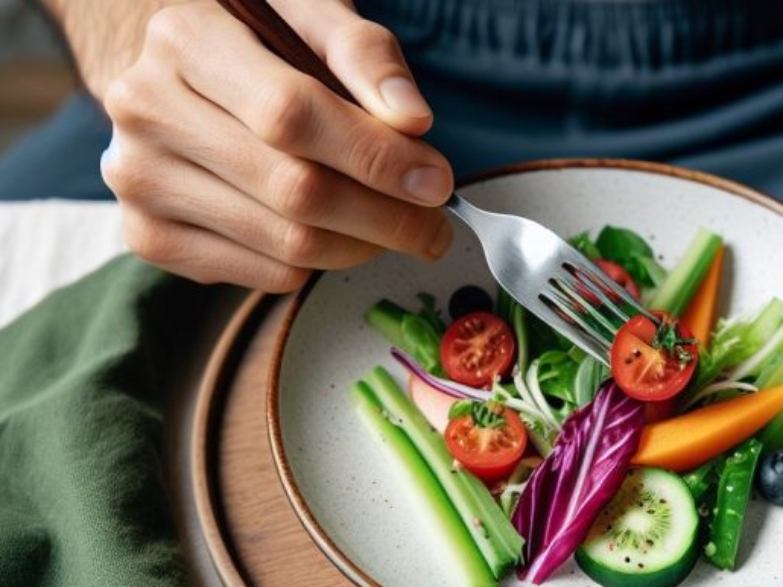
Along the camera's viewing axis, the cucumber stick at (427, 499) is 542 mm out.
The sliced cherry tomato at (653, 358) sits 550 mm from the camera.
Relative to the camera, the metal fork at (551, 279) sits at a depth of 573 mm.
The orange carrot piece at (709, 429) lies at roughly 546 mm from the camera.
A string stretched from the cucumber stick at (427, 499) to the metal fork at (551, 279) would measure 88 mm.
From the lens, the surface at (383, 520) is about 540 mm away.
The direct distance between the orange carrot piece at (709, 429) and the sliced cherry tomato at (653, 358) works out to 30 mm.
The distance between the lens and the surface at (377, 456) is 562 mm.
